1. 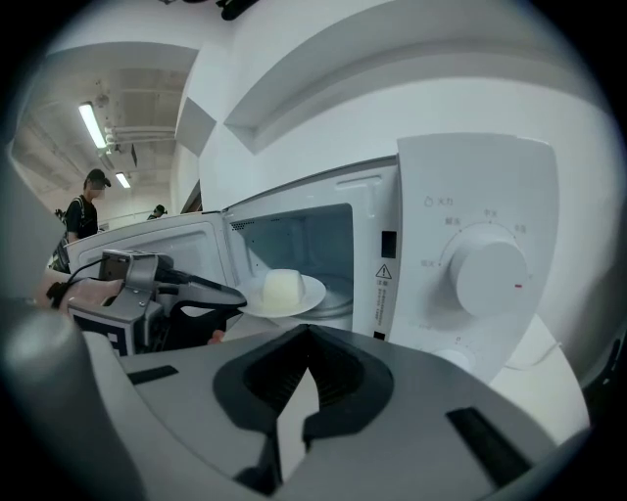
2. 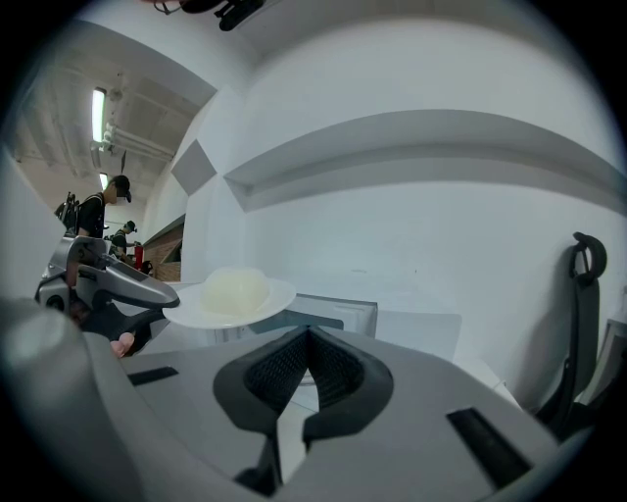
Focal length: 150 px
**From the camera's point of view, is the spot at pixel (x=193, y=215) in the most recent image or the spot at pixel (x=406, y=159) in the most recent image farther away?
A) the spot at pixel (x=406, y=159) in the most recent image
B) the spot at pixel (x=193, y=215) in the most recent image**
B)

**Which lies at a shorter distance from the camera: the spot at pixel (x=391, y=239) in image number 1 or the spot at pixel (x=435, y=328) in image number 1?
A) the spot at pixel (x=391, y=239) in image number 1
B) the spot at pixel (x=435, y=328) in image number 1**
B)

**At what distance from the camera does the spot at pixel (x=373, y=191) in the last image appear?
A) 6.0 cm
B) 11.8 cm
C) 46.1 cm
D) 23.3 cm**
C)

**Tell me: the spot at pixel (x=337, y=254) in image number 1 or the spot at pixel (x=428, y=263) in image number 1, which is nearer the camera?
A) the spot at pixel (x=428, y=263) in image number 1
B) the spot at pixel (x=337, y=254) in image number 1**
A)

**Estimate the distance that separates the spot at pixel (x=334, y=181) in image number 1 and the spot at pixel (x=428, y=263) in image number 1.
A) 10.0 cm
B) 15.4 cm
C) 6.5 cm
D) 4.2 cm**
A)

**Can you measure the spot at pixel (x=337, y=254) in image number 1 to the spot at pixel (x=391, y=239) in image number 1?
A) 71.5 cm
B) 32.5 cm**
B)

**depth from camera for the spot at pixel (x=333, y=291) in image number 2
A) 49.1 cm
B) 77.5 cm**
A)

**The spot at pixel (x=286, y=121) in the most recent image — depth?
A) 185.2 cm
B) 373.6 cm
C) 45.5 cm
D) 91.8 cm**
C)

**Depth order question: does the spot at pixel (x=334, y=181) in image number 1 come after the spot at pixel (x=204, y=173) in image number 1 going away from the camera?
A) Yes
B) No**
B)

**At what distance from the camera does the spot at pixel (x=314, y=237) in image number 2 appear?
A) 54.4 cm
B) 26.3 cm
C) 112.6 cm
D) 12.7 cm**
A)

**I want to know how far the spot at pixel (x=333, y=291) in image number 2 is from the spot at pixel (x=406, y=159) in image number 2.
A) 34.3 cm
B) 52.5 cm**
B)

